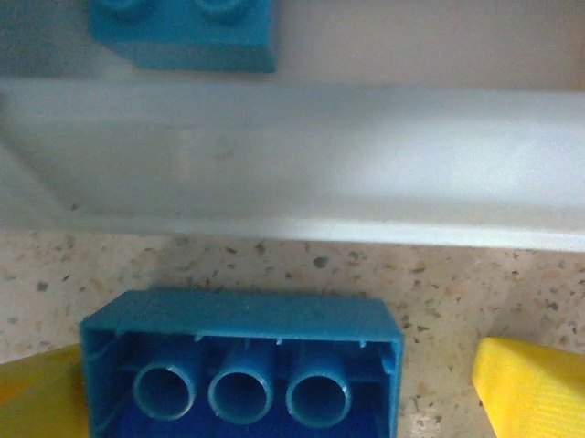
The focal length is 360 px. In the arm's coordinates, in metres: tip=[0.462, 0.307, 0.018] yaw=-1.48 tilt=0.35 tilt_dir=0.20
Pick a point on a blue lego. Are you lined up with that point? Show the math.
Blue lego: at (242, 365)
Going straight down, the gripper lands at: (299, 355)
Gap right in the picture ≈ -0.011 m
Gap up in the picture ≈ 0.008 m, ignoring height (the point only appears below the landing spot because of the viewpoint)
Picture right, in the arm's axes = (cos(yaw), sin(yaw)) = (cos(-1.48), sin(-1.48)) = (0.091, -0.996)
Picture up, in the arm's axes = (-sin(yaw), cos(yaw)) = (0.996, 0.091)
Move = gap right × picture right + gap up × picture up = -0.011 × (0.091, -0.996) + 0.008 × (0.996, 0.091) = (0.007, 0.012) m
New position = tip + move = (0.462, 0.307) + (0.007, 0.012) = (0.469, 0.319) m
Distance to move = √(0.007² + 0.012²) = 0.014 m
Lined up (within 0.02 m)? 0.014 < 0.02, so yes
